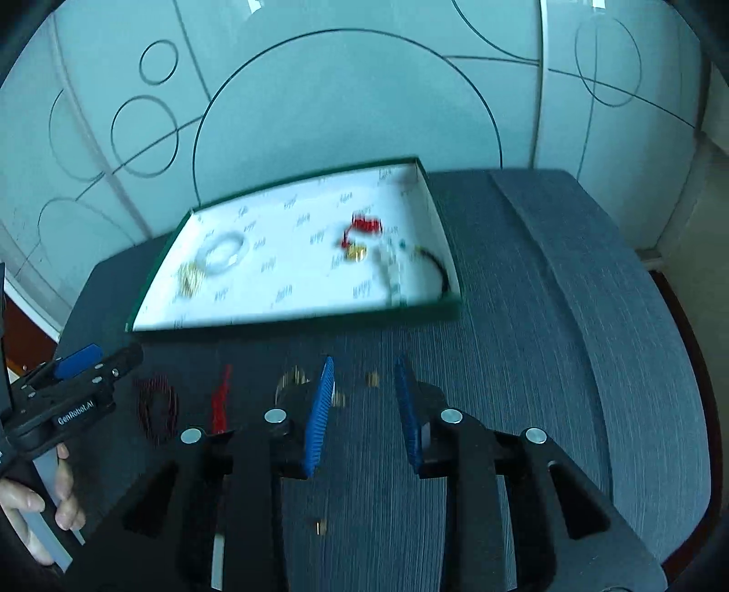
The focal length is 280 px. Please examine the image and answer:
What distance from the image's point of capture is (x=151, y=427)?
18.4 cm

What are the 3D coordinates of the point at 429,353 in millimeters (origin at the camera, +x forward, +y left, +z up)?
(195, -47, -42)

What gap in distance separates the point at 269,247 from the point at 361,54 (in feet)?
0.867

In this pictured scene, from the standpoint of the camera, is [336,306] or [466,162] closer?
[336,306]

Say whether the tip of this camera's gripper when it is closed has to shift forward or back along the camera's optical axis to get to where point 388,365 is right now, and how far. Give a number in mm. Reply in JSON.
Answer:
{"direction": "forward", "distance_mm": 66}

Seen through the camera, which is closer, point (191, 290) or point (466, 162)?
point (191, 290)

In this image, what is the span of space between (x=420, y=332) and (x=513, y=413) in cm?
9.2

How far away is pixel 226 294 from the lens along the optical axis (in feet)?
0.874

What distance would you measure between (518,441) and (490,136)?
16.14 inches

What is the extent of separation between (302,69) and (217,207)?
0.729 ft

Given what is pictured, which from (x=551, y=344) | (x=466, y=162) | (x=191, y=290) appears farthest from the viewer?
(x=466, y=162)

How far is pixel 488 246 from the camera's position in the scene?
247mm

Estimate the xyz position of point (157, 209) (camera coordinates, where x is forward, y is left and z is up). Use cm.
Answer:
(39.8, 38.4, 15.8)

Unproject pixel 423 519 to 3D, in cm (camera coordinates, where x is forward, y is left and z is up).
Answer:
(12.6, -3.5, -13.6)

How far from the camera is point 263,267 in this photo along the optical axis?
0.920 feet

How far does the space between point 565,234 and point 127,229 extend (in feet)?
2.433

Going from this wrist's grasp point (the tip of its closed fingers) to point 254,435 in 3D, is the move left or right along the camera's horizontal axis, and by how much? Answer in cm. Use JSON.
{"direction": "left", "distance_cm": 3.1}

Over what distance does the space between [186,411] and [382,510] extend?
17.9 cm

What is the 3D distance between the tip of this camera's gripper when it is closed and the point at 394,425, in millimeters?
65

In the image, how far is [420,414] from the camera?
7.8cm

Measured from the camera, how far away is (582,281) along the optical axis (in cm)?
20.3

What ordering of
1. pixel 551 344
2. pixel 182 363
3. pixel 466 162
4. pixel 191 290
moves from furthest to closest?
pixel 466 162, pixel 191 290, pixel 182 363, pixel 551 344

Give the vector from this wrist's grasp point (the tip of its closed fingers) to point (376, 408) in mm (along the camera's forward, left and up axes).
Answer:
(48, -7, -40)

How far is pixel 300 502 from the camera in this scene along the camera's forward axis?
0.142 m

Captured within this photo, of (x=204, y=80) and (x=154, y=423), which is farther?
(x=204, y=80)

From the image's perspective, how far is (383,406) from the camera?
17.8cm

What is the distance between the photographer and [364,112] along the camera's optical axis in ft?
1.023
